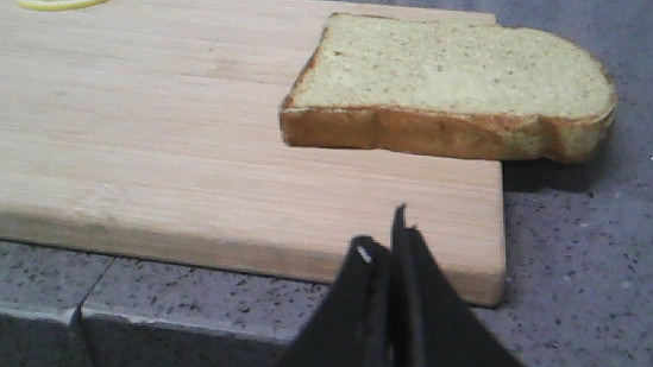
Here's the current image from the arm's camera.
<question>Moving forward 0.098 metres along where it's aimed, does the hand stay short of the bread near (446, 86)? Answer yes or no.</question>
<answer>Yes</answer>
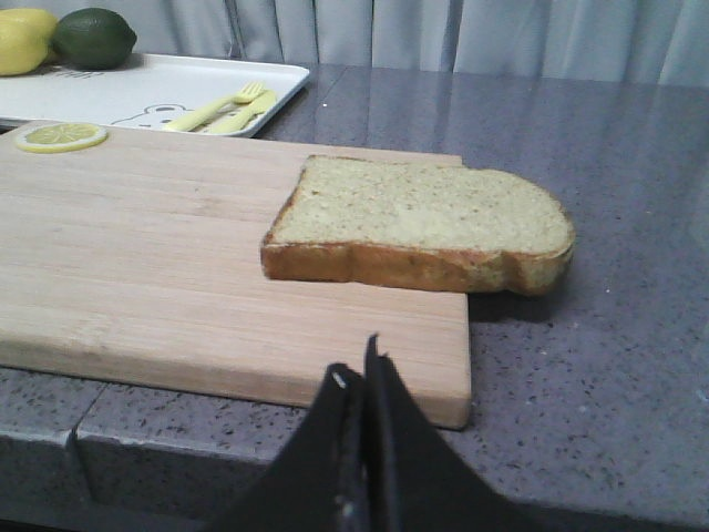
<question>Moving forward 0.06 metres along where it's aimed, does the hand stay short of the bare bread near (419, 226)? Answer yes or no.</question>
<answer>Yes</answer>
